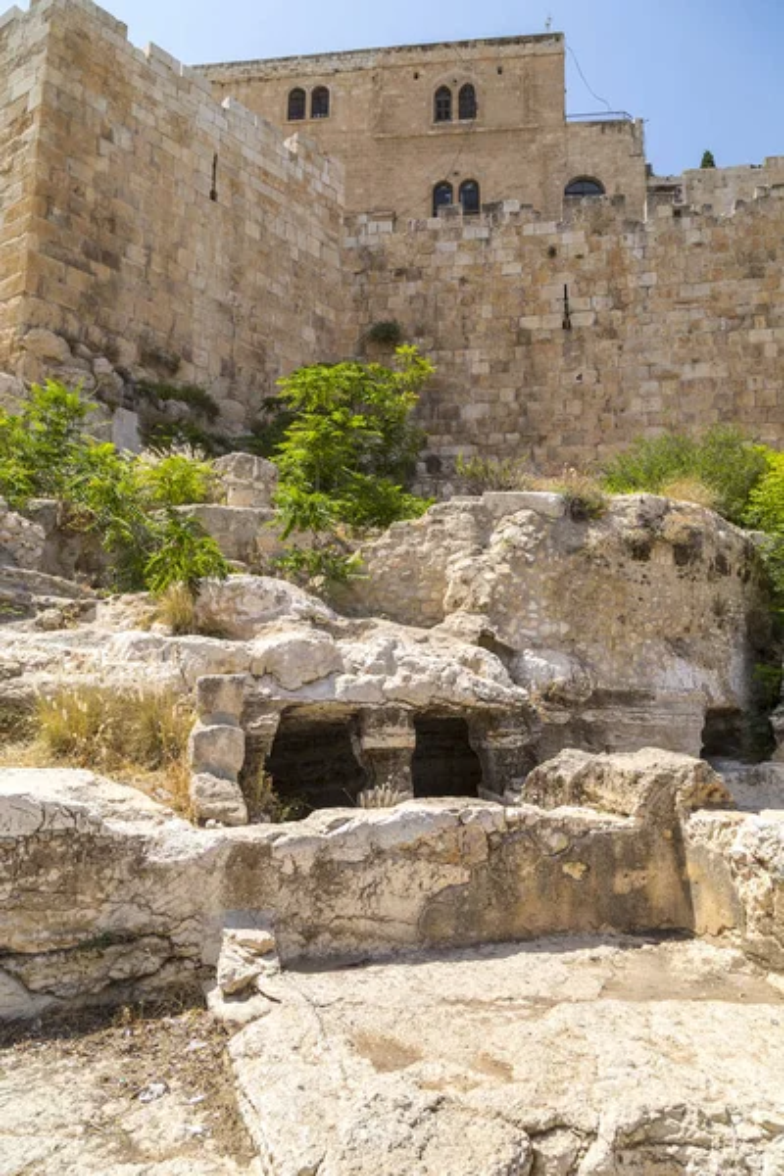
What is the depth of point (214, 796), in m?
4.43
